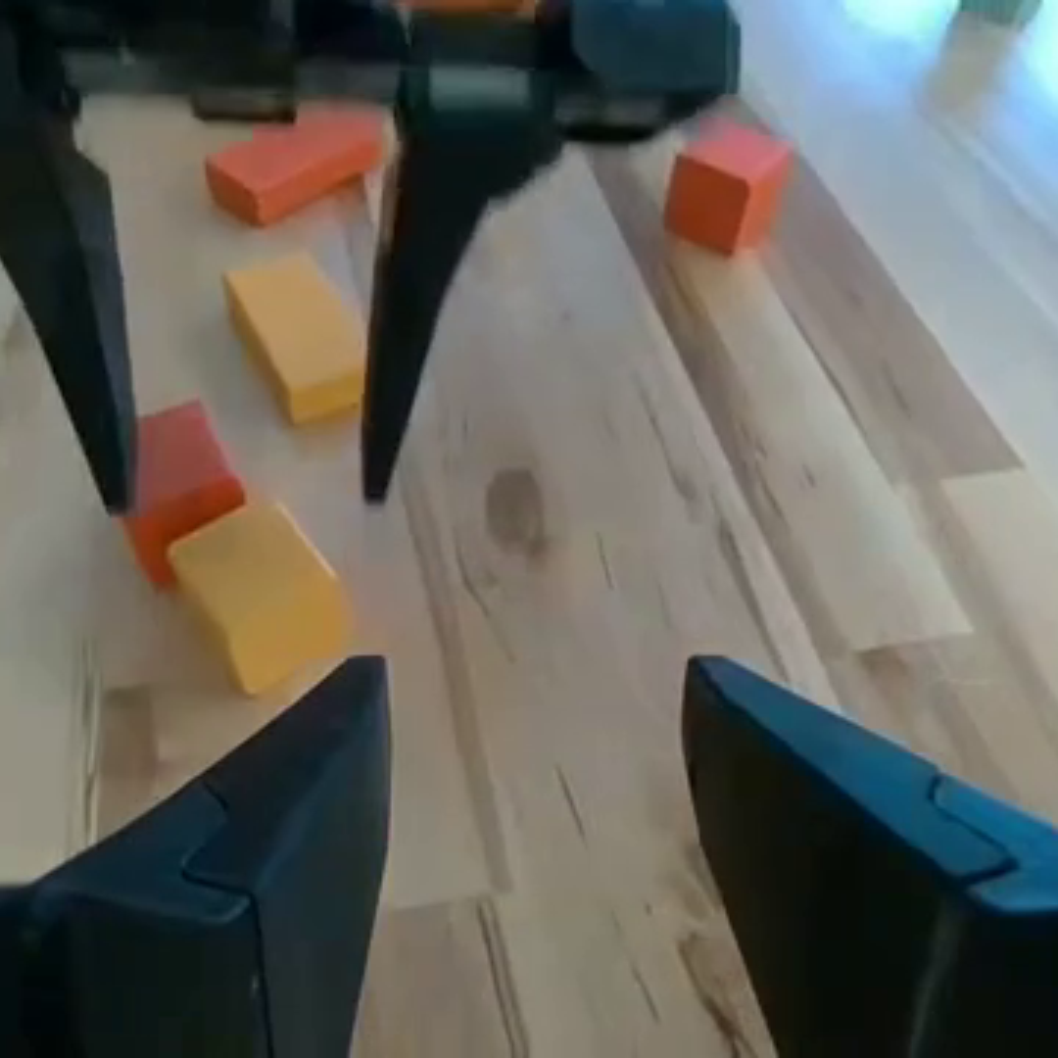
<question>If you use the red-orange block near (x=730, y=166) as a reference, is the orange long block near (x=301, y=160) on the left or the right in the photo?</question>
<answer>Left.</answer>
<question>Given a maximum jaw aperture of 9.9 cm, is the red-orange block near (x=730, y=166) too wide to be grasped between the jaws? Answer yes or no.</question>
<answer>No.</answer>
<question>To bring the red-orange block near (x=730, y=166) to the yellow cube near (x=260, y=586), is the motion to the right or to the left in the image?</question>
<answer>Left.</answer>
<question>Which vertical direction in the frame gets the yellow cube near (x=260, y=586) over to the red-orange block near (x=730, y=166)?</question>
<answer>Up.</answer>
